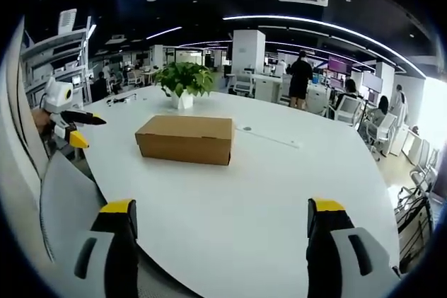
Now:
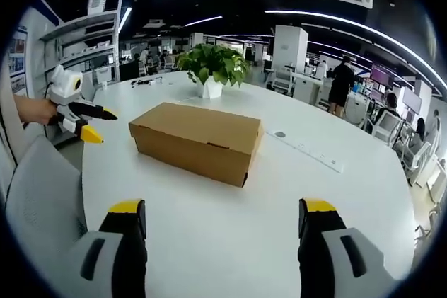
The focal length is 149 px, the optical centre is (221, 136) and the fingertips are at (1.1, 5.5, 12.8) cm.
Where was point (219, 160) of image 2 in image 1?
[209, 148]
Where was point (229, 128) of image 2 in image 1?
[212, 127]
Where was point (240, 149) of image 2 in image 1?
[224, 137]
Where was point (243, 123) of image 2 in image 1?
[219, 122]
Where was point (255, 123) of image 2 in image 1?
[228, 121]
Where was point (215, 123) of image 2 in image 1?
[201, 125]
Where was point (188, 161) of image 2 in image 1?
[186, 153]
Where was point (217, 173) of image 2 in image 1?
[207, 158]
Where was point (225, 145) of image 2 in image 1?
[214, 136]
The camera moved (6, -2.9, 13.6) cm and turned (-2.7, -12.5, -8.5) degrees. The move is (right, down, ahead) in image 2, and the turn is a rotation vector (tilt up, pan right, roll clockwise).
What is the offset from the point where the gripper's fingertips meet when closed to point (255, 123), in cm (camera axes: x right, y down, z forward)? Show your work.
Same point in image 1: (228, 121)
Lens distortion: small
Without the rotation = (228, 121) rotated by (2.7, 12.5, 8.5) degrees = (264, 117)
Disparity in x = 264 − 255 = 9 px, too small to triangulate
Estimated depth ≈ 34.4 cm
Right of the camera ≈ 8.0 cm
Down from the camera ≈ -3.0 cm
From the fingertips = (right, down, depth) − fingertips = (8.0, -3.0, 34.4) − (1.1, 5.5, 12.8) = (6.9, -8.5, 21.6) cm
Between the fingers? no
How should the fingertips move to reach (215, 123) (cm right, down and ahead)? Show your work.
Same point in image 1: (201, 125)
Lens distortion: small
Without the rotation = (201, 125) rotated by (2.7, 12.5, 8.5) degrees = (236, 118)
Disparity in x = 236 − 215 = 21 px
Pixels from centre = 236 − 221 = 15 px
Depth = (focal length × move right − pixels from centre × move ahead) ÷ disparity = (149 × 6 − 15 × 13.6) ÷ 21 = (894 − 204) ÷ 21 = 690 ÷ 21 = 32.9 cm
Right of the camera = (x − centre x) × depth ÷ focal length = (215 − 221) × 32.9 ÷ 149 = -1.3 cm
Down from the camera = (y − centre y) × depth ÷ focal length = (123 − 136) × 32.9 ÷ 149 = -2.9 cm
From the fingertips = (right, down, depth) − fingertips = (-1.3, -2.9, 32.9) − (1.1, 5.5, 12.8) = (-2.4, -8.4, 20.1) cm
Between the fingers? no
